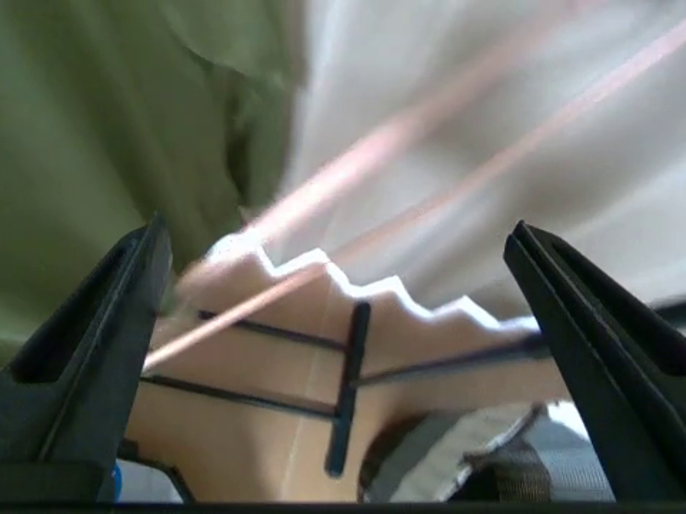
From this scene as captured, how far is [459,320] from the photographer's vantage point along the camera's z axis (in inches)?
45.79

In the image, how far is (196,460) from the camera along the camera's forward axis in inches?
37.17

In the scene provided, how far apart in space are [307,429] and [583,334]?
3.165ft

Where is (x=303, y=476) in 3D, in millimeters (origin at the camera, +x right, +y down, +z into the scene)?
(-87, 473, 994)

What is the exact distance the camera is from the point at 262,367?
3.325 ft

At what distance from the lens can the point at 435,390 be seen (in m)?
1.11

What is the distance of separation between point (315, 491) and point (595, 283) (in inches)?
39.23

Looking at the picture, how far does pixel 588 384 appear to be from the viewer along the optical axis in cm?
13.0

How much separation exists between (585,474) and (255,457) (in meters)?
0.64

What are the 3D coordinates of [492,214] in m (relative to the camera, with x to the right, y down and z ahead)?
(0.230, -0.066, 0.742)

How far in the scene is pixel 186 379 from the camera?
0.97 m

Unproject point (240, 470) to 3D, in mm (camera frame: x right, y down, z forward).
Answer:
(-218, 453, 965)

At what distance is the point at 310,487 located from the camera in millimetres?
993

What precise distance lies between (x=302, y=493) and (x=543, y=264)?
3.235 feet

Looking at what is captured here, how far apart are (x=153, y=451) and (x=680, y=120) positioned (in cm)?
101.2

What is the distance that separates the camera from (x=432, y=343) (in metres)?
1.13

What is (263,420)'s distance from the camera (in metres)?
1.00
